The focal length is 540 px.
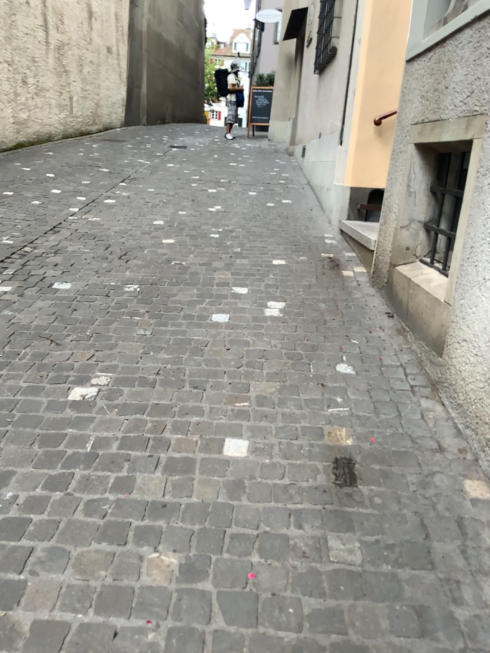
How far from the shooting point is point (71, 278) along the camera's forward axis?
3617 mm

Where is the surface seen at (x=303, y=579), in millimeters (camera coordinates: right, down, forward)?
(161, 701, 1454)

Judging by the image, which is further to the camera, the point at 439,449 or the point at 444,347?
the point at 444,347

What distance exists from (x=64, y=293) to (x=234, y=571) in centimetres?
234

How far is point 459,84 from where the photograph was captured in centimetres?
238

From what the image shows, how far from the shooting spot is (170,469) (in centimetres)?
185

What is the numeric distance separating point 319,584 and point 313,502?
0.31 meters

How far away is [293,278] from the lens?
3.75 m

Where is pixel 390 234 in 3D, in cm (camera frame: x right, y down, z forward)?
(93, -54, 343)

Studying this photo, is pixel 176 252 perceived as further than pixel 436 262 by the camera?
Yes

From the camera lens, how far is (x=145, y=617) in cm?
133

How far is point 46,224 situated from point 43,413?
319 cm

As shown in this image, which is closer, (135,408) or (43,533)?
(43,533)

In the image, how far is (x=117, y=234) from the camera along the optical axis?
4621 mm

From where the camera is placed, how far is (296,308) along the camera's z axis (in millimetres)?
3238

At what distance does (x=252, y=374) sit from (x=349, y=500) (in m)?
0.87

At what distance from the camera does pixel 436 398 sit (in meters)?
2.34

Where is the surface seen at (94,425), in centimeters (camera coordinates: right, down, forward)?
(-58, 41, 208)

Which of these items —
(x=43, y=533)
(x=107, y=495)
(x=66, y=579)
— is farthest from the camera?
(x=107, y=495)

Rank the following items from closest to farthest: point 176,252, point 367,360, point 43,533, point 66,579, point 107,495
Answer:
1. point 66,579
2. point 43,533
3. point 107,495
4. point 367,360
5. point 176,252

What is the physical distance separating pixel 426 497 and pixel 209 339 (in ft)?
4.56

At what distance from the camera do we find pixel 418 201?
9.94 feet

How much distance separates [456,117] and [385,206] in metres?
1.09
